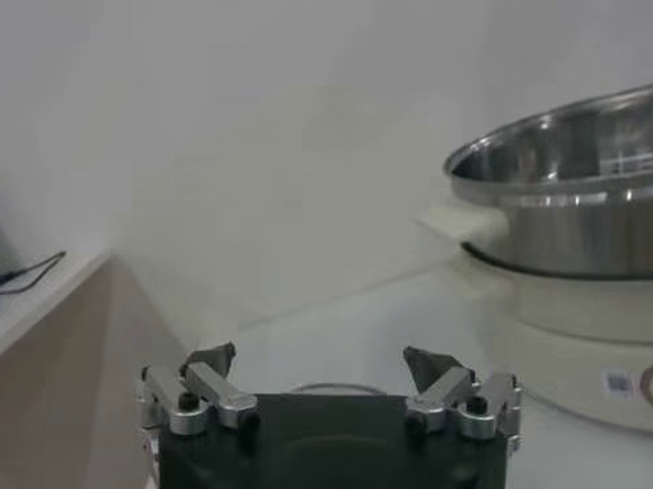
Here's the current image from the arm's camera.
Find which of the surface at <589, 362> and the surface at <73, 33> lies farther from the camera.
The surface at <73, 33>.
Find which of the surface at <5, 80> and the surface at <33, 429> lies farther from the camera.
The surface at <33, 429>.
Find which of the surface at <458, 304> and the surface at <21, 451> lies farther from the camera.
The surface at <21, 451>.
Estimate how far the surface at <381, 68> lies from the surface at <33, 429> in the physical scene.
Roughly 91.1 cm.
